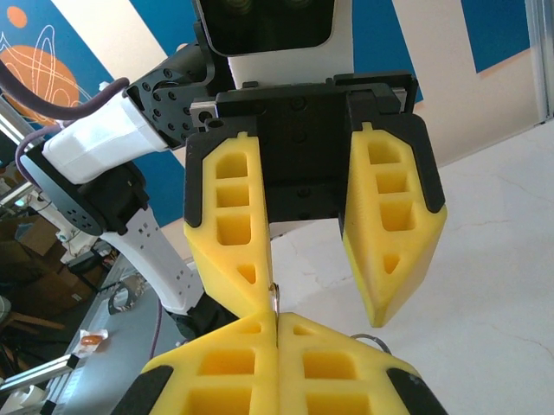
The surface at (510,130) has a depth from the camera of 29.3 in.
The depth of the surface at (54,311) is 115.0 in.
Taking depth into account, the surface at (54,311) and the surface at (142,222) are 123.4 in apart.
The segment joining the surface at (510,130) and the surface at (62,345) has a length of 119.0 in.
